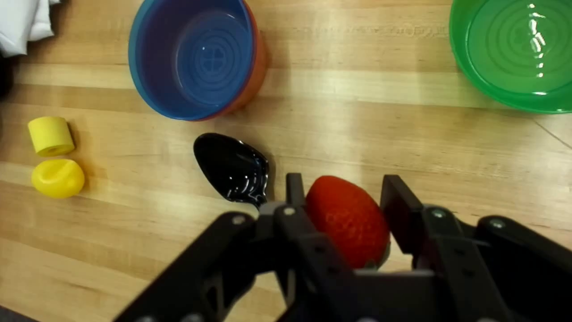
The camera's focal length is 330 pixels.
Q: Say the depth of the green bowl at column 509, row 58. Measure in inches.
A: 9.6
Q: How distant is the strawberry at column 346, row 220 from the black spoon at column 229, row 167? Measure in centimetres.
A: 17.5
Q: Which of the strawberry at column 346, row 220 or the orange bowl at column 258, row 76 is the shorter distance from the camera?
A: strawberry
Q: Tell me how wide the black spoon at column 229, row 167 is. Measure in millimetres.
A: 67
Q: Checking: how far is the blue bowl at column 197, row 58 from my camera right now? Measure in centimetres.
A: 31.4
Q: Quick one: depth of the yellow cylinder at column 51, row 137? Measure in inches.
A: 14.4
